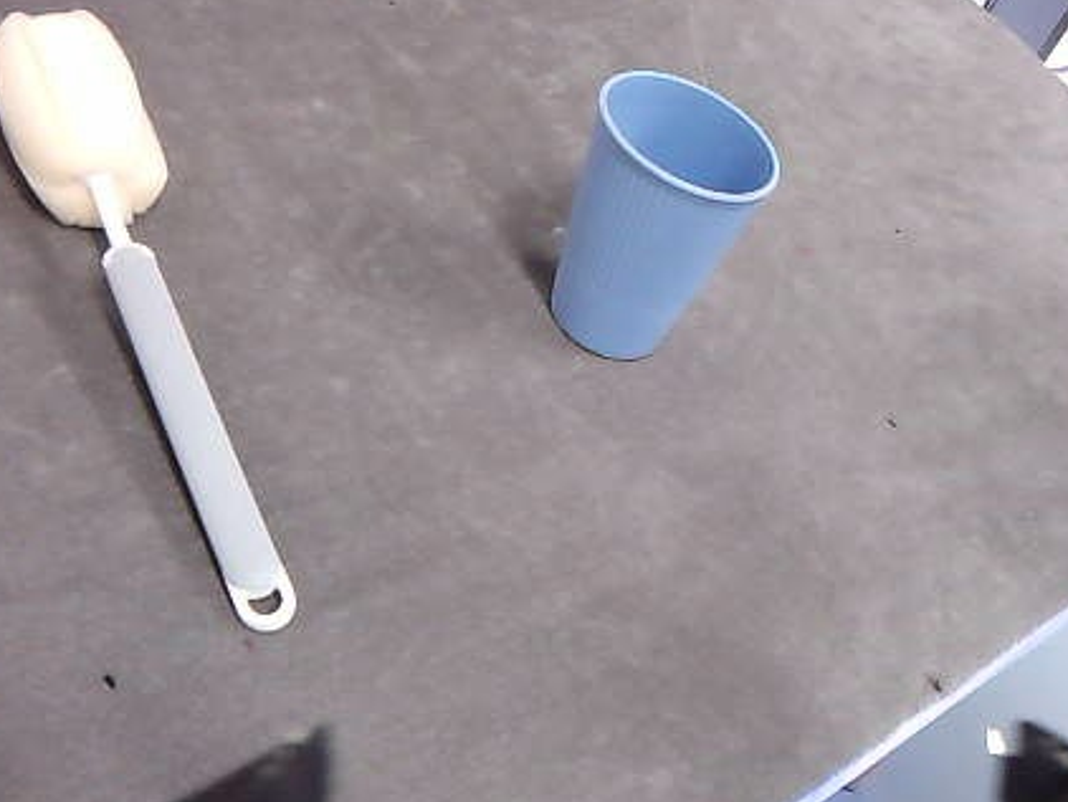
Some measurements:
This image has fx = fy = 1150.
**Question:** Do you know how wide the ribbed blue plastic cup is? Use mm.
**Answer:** Approximately 70 millimeters.

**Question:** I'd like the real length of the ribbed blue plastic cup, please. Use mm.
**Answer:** Approximately 123 millimeters.

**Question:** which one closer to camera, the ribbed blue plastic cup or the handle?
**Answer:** The handle.

